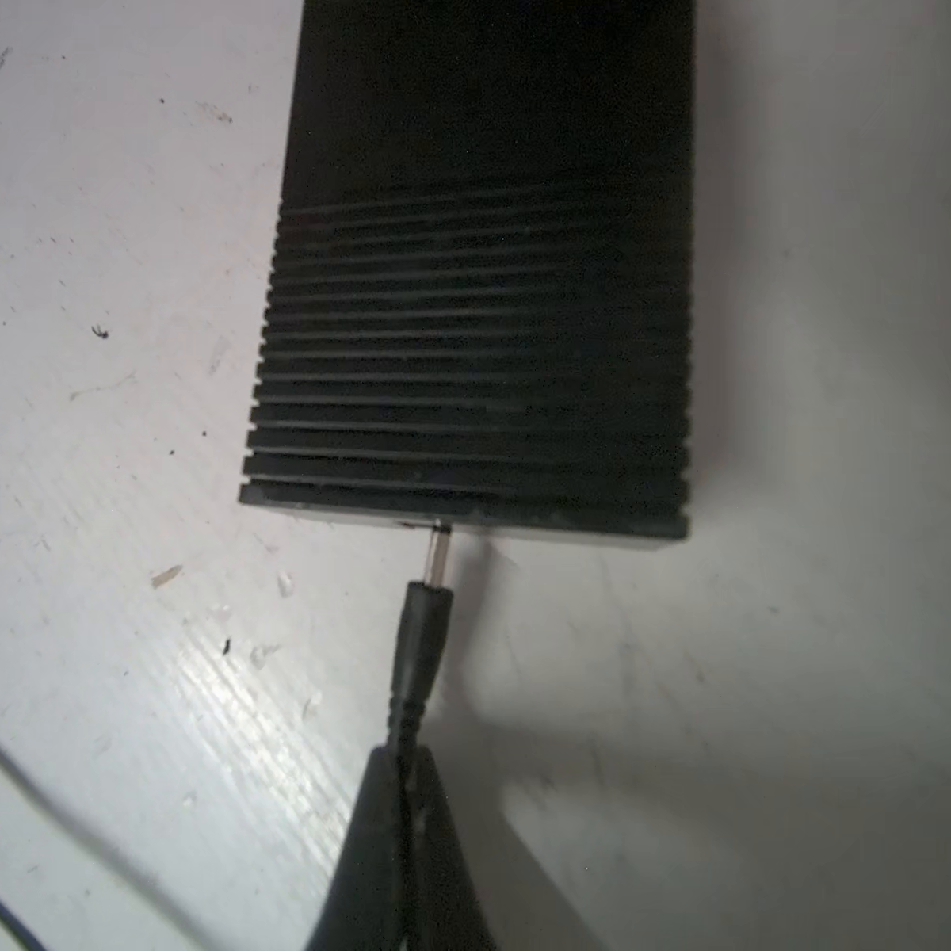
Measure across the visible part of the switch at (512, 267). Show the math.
Physical size ≈ 6.6 cm
Endpoints: (272, 263), (690, 270)
Apparent size = √((690 - 272)² + (270 - 263)²) = 418 px
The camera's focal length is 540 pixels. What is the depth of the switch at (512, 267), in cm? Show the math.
Depth = focal length × physical size / apparent size = 540 × 6.6 / 418 = 8.5 cm
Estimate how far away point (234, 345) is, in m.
0.123
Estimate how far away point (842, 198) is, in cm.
9.2
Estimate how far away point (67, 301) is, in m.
0.139
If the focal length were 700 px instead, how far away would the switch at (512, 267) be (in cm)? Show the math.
Depth = focal length × physical size / apparent size = 700 × 6.6 / 418 = 11.1 cm
